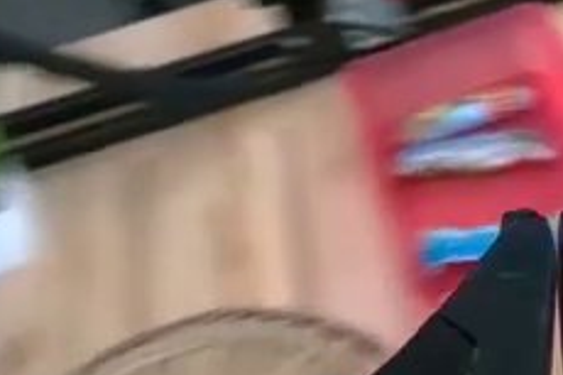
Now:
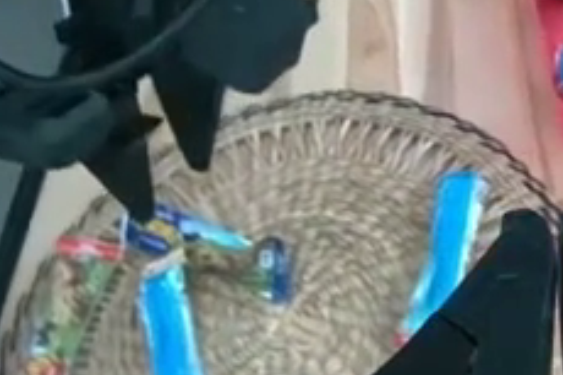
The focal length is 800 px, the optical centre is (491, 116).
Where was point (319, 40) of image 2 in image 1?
[179, 261]
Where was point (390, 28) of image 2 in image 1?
[250, 236]
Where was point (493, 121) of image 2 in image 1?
[365, 320]
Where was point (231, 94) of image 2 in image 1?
[91, 336]
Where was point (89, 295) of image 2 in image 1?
out of view
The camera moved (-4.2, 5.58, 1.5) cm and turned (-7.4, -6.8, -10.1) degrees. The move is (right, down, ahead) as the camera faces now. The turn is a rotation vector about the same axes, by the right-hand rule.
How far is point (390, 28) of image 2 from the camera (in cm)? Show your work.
Same point in image 1: (250, 236)
Lens distortion: small
Corrected for the turn = (250, 236) rotated by (7.4, 6.8, 10.1) degrees = (344, 96)
Shift in y = 96 - 28 = 68 px
Pixels from centre = 96 - 116 = -20 px
Depth = (focal length * move down - pixels from centre * move ahead) / shift = (800 * 5.58 - (-20) * 1.5) / 68 = (4464 - (-30)) / 68 = 4494 / 68 = 66.1 cm
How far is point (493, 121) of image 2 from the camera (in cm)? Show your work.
Same point in image 1: (365, 320)
Lens distortion: small
Corrected for the turn = (365, 320) rotated by (7.4, 6.8, 10.1) degrees = (439, 195)
Shift in y = 195 - 121 = 74 px
Pixels from centre = 195 - 116 = 79 px
Depth = (focal length * move down - pixels from centre * move ahead) / shift = (800 * 5.58 - 79 * 1.5) / 74 = (4464 - 118.5) / 74 = 4345.5 / 74 = 58.7 cm
